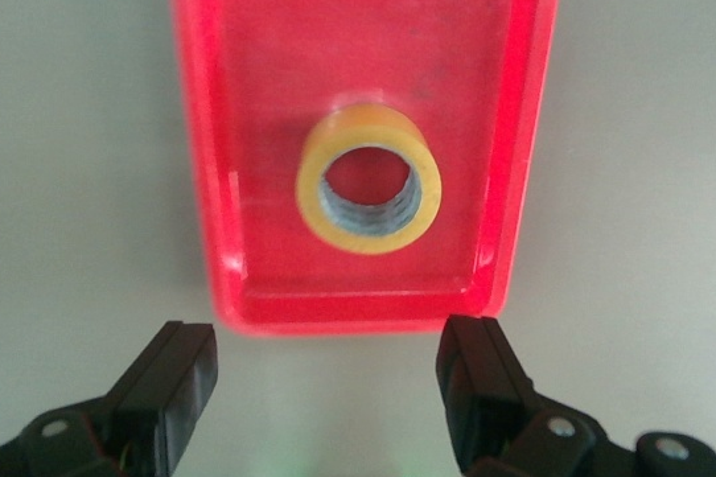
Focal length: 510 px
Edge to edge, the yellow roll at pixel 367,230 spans 10.6 cm.
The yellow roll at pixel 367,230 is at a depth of 41.7 cm.
